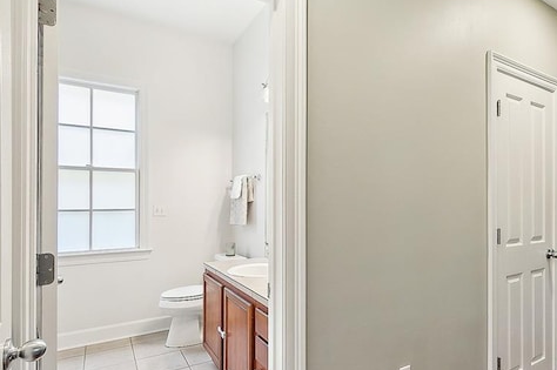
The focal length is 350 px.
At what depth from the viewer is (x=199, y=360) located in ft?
9.01

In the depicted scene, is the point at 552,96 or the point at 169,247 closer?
the point at 552,96

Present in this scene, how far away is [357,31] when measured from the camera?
4.82ft

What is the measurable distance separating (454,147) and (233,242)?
261 centimetres

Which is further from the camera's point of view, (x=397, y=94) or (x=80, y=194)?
(x=80, y=194)

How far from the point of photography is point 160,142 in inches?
141

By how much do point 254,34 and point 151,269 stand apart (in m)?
2.47

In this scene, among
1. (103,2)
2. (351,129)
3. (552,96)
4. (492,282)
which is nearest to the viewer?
(351,129)

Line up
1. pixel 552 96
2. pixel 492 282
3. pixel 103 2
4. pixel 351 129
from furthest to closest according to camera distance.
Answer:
pixel 103 2
pixel 552 96
pixel 492 282
pixel 351 129

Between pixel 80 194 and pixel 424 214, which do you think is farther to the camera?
pixel 80 194

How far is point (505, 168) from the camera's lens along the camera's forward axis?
6.37ft

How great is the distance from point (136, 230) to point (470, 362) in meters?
3.02

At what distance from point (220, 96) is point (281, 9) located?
2640mm

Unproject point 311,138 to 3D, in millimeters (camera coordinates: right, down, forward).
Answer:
(134, -180, 1349)

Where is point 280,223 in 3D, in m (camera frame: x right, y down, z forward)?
(0.01, 0.14, 1.29)

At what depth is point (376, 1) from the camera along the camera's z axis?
1521 mm

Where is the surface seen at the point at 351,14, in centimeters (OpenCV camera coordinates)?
(31, -71, 146)

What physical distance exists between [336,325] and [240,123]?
2734 mm

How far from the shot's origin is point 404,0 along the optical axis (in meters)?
1.60

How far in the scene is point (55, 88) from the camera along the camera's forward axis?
1.08 meters

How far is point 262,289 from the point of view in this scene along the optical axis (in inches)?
71.6

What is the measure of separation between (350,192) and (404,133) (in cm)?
42

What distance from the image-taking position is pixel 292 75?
4.29 feet
